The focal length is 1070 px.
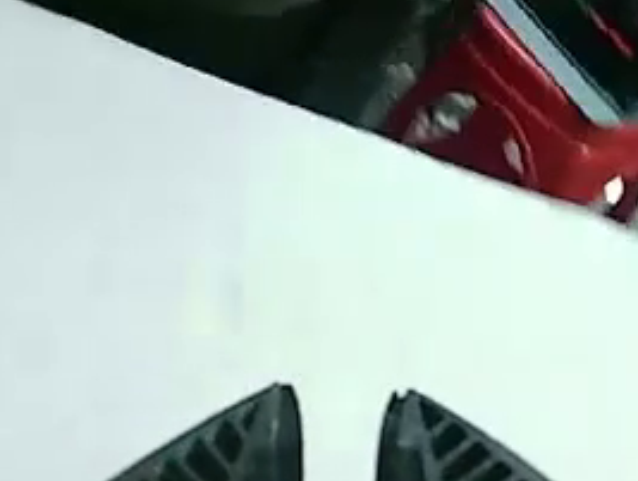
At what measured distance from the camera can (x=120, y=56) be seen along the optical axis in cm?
41.2

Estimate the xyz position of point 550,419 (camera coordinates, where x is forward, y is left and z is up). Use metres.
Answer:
(0.362, -0.079, -0.061)

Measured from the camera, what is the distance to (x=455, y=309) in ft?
1.254

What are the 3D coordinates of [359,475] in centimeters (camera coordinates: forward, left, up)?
(31.9, -1.2, -7.0)

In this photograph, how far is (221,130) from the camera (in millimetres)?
404

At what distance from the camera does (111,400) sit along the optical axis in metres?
0.307

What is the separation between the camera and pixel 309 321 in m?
0.353

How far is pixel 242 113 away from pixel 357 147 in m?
0.047

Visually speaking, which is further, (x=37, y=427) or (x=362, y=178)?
(x=362, y=178)

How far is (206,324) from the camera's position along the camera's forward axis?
0.338 metres

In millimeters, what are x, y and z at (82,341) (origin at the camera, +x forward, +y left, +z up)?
(318, 69, -29)

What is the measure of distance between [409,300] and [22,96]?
15.1 centimetres

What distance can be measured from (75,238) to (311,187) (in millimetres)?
95

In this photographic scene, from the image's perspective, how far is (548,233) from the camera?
43.4cm

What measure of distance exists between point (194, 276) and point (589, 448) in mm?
144

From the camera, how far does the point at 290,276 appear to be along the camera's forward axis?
1.196 feet

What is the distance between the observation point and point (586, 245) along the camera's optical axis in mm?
437

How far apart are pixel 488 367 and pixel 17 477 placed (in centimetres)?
16.2

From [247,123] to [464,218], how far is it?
0.092 metres
